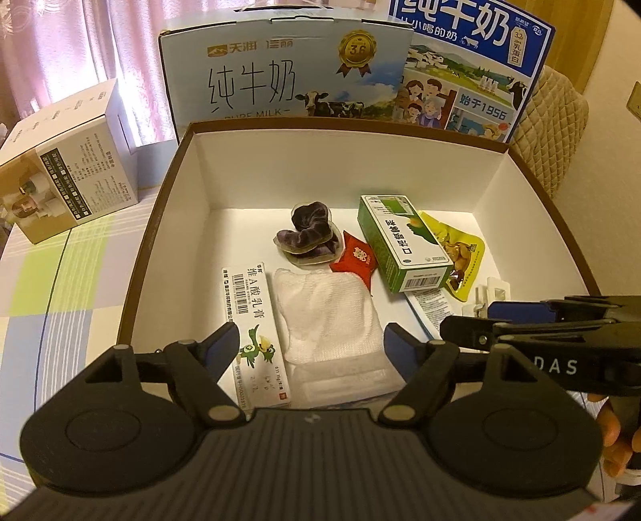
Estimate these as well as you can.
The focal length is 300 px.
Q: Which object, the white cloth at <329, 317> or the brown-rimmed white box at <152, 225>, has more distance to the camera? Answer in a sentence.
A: From the camera's viewpoint, the farther of the white cloth at <329, 317> and the brown-rimmed white box at <152, 225> is the white cloth.
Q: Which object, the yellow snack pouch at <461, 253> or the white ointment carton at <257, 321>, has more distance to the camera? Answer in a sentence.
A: From the camera's viewpoint, the farther of the yellow snack pouch at <461, 253> and the white ointment carton at <257, 321> is the yellow snack pouch.
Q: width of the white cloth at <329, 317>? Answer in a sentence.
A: Side to side, the width of the white cloth at <329, 317> is about 8.1 cm.
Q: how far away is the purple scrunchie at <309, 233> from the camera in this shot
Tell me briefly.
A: The depth of the purple scrunchie at <309, 233> is 26.8 cm.
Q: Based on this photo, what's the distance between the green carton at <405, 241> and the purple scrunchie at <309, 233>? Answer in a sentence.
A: Measured point to point, the green carton at <405, 241> and the purple scrunchie at <309, 233> are 8.7 cm apart.
